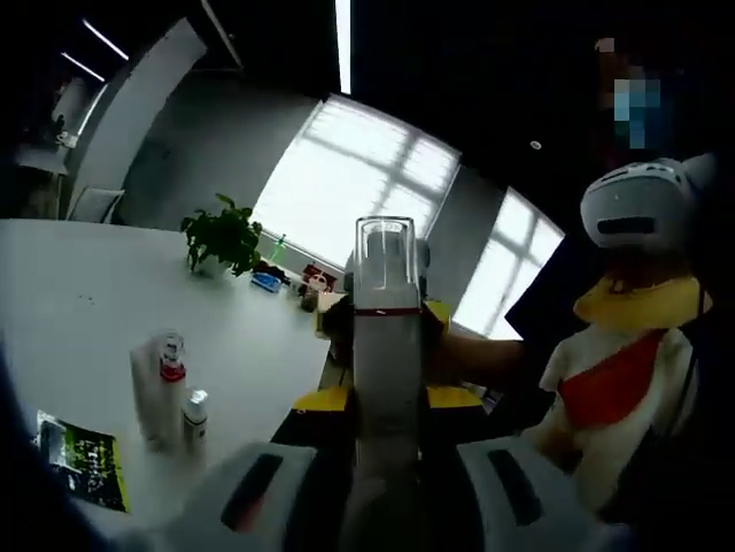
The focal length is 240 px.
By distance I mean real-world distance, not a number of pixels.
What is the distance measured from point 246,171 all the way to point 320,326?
2.78m

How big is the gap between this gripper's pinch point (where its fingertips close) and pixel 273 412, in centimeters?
41.8

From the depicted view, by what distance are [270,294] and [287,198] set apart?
5.245ft

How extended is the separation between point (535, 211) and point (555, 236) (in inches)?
19.76

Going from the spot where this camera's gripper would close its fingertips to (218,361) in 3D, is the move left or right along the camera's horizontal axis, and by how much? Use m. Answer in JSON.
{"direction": "left", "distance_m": 0.356}

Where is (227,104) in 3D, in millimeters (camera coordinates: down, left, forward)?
(-2171, 1827, 2081)

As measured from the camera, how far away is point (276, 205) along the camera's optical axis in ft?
7.77

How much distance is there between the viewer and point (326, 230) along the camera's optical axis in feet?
8.05

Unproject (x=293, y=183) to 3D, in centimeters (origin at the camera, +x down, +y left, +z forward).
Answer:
(-98.3, 84.1, 236.4)

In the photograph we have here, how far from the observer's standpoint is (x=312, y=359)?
2.399 ft

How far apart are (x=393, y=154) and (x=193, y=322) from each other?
2478 mm

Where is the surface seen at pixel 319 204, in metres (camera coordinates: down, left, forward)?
(-0.745, 0.546, 2.416)

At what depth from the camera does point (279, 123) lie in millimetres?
2235

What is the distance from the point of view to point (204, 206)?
2.18m

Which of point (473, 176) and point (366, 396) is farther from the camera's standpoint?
point (473, 176)

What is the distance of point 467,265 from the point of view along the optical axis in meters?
2.56

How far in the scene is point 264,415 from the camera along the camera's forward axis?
0.39 metres

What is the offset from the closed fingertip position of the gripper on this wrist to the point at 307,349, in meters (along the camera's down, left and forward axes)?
(0.200, 0.220, 0.659)

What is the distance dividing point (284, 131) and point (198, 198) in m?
1.25

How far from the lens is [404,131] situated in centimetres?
237.3

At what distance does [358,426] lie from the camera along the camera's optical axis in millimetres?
94

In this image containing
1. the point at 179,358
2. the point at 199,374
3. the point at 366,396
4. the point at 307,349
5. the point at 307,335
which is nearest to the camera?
the point at 366,396

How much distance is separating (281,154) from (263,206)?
1.992 ft

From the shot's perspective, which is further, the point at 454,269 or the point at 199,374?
the point at 454,269

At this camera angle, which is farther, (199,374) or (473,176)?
(473,176)

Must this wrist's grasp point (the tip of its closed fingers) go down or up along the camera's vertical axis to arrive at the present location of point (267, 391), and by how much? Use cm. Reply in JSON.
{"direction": "down", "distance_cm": 21.0}

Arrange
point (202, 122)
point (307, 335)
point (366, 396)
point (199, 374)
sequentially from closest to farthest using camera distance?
point (366, 396)
point (199, 374)
point (307, 335)
point (202, 122)
